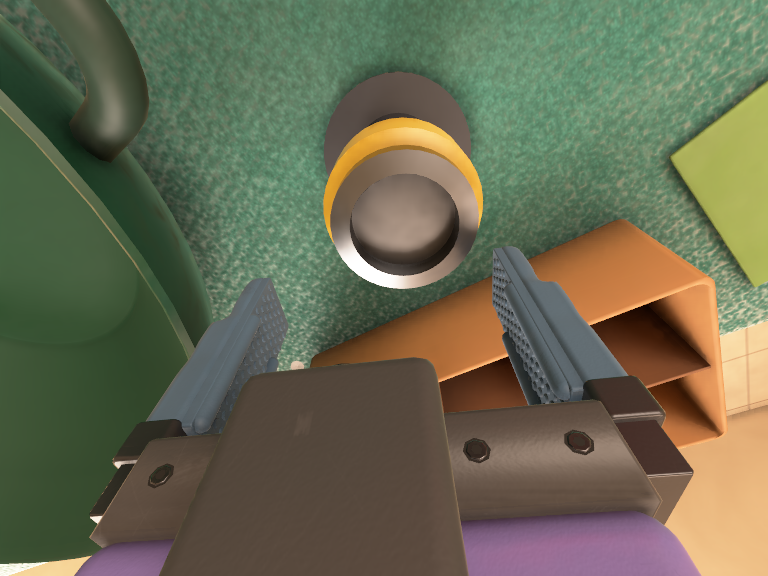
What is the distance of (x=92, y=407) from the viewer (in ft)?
1.053

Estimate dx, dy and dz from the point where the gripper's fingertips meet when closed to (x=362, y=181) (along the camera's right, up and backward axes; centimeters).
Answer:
(-0.8, 4.1, 2.5)

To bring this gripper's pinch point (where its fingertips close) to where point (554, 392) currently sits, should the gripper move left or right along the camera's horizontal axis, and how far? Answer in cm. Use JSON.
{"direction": "right", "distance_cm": 4.2}

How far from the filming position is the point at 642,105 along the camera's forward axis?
231mm

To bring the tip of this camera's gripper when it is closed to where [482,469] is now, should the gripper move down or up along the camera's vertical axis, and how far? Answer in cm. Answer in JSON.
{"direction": "down", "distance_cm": 3.0}

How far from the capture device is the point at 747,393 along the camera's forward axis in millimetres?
1438

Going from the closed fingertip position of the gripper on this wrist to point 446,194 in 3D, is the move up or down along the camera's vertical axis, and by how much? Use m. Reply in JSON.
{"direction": "up", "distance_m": 0.039}

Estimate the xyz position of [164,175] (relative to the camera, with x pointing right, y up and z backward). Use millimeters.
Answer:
(-160, 82, -258)

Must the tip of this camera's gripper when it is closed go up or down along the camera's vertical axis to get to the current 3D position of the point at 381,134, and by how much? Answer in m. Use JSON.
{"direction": "up", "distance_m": 0.061}

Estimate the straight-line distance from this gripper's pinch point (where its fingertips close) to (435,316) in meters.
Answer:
0.148

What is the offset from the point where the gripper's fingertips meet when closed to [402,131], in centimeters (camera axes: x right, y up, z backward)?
(0.7, 6.1, 2.1)

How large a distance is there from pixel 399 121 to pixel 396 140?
0.060 ft

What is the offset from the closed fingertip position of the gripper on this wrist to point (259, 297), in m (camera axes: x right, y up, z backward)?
(-0.049, -0.003, 0.017)

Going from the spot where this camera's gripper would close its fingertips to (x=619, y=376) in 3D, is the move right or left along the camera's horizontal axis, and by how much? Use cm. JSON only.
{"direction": "right", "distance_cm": 5.6}

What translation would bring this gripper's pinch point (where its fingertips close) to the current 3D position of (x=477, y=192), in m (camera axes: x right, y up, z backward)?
(0.040, 0.041, 0.008)

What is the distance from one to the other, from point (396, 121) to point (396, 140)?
1.9cm

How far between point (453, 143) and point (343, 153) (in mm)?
45

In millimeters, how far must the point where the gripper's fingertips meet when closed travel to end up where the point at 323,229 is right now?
140

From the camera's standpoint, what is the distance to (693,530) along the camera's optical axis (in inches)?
51.73

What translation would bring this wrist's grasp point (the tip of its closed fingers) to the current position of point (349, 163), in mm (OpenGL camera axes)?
(-14, 51, 15)
